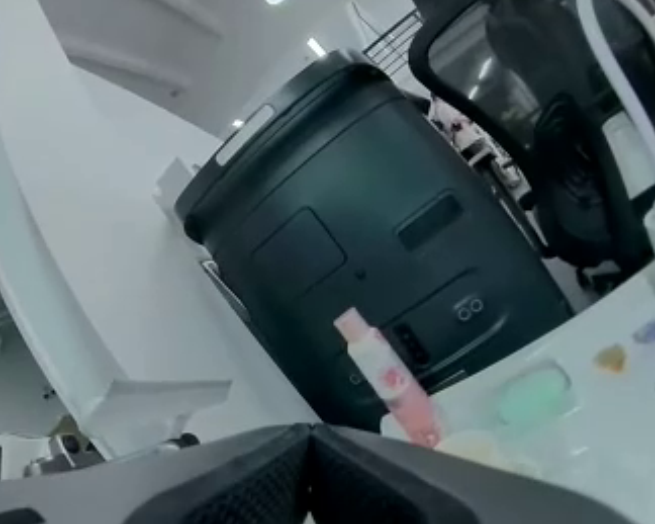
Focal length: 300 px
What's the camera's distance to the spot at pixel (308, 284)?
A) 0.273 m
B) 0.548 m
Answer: B
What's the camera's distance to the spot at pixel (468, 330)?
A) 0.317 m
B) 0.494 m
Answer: B
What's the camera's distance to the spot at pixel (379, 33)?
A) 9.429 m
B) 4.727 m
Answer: B
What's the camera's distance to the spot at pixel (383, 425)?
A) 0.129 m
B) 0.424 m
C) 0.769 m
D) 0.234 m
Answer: B
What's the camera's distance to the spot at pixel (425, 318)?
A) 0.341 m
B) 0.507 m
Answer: B
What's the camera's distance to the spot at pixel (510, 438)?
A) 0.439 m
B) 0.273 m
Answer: B
